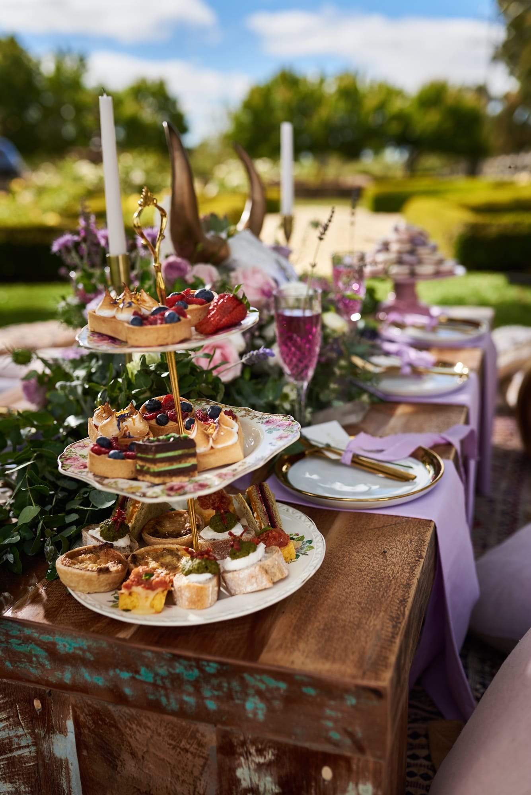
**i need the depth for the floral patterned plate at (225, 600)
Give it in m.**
It's 0.894m away.

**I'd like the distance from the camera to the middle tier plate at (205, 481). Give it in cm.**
That's 85.6cm.

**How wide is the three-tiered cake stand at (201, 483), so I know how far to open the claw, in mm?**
Maybe 208mm.

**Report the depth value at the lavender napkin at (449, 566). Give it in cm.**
It's 116.9cm away.

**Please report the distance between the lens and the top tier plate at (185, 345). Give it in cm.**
Depth: 84.2cm.

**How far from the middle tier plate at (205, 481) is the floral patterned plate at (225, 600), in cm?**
About 11.7cm, straight-line.

